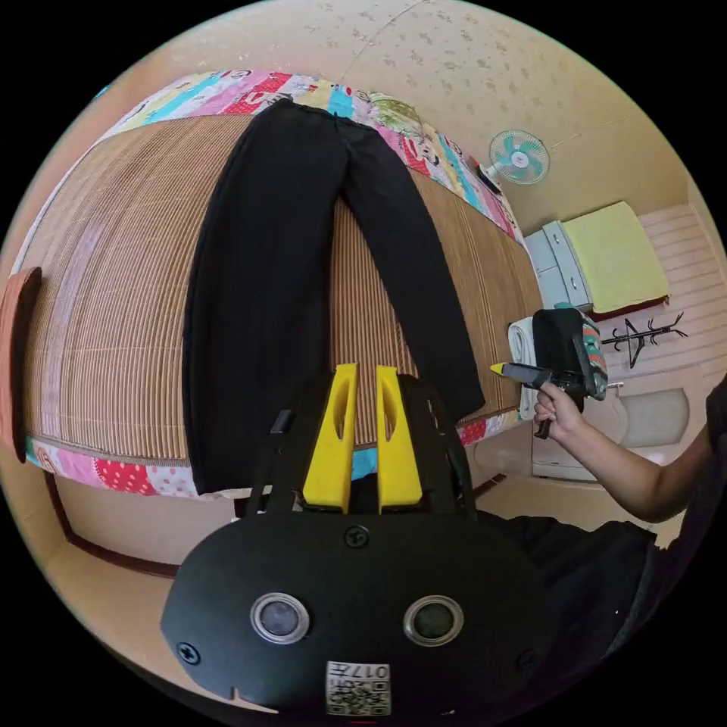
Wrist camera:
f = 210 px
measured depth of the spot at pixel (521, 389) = 22.9 inches.
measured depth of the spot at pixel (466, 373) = 17.2 inches.
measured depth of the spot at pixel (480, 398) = 17.8 inches.
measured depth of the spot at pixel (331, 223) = 12.9 inches.
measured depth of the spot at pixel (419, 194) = 19.9 inches.
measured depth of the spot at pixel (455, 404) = 16.0 inches.
